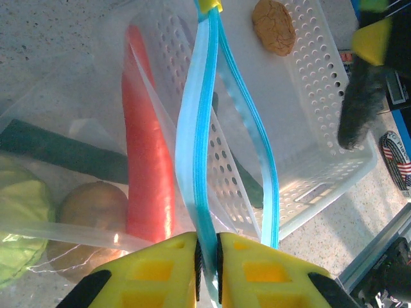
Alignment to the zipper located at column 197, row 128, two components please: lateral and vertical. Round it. left 0.00 m and up 0.04 m
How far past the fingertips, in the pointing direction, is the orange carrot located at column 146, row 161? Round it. ~0.13 m
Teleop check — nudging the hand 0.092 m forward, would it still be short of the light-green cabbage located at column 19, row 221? nope
